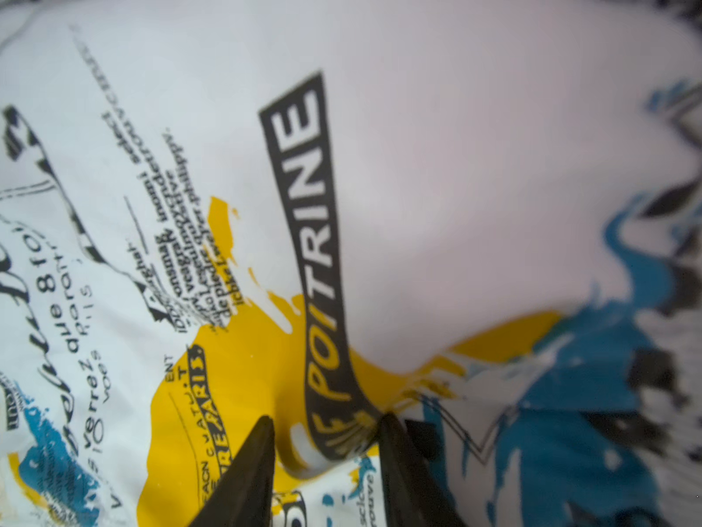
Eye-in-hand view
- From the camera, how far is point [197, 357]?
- 0.103 m
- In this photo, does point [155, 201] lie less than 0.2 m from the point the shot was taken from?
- Yes
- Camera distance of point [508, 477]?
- 0.075 m
